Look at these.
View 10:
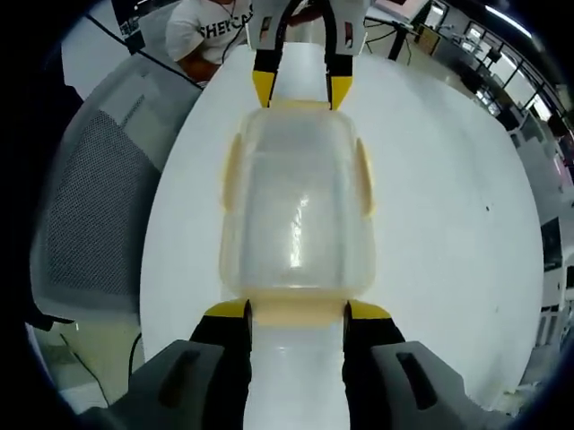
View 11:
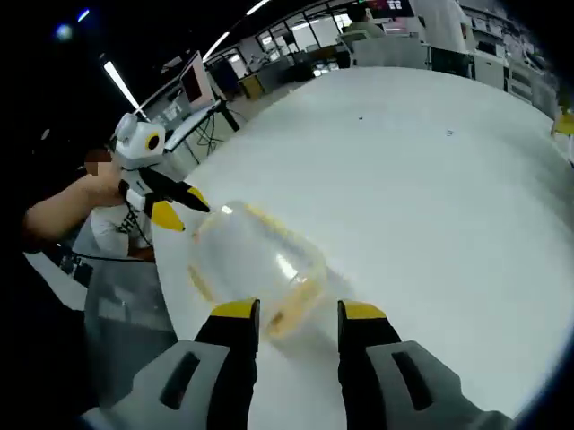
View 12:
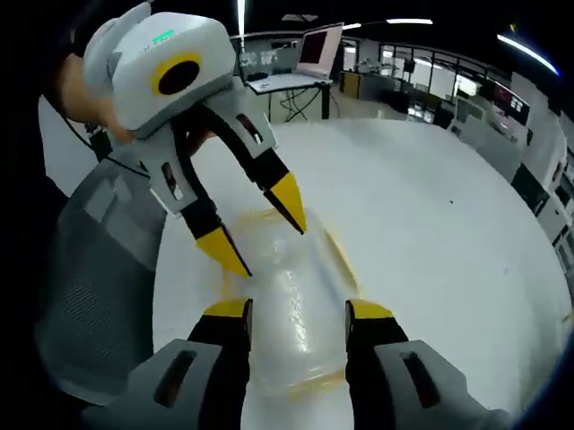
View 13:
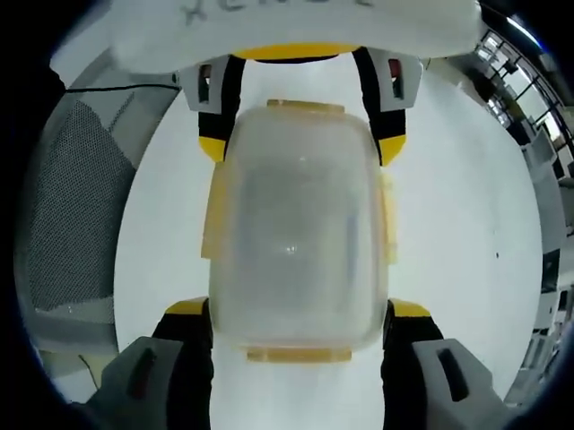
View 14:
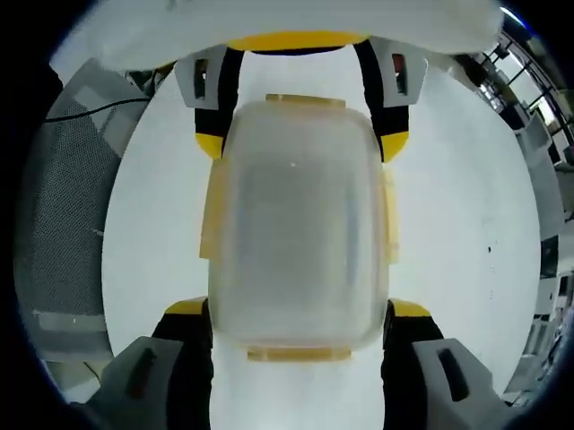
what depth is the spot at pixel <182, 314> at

0.073 m

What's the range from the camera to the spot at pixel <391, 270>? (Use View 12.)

0.231 m

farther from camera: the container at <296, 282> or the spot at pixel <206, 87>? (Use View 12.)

the container at <296, 282>

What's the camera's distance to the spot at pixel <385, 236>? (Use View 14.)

0.108 m

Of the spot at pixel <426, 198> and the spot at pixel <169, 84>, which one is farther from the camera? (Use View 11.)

the spot at pixel <169, 84>

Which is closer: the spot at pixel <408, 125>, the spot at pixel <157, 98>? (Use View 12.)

the spot at pixel <157, 98>

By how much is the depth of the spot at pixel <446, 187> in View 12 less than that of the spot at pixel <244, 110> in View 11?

3.563 m

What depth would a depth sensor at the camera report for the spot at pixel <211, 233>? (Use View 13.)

0.104 m

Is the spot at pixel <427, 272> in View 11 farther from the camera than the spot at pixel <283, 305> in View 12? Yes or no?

no

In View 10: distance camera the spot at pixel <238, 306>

0.093 m

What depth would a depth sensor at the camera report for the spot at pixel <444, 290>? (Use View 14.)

0.168 m

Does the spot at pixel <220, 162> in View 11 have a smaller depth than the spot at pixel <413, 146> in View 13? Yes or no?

no

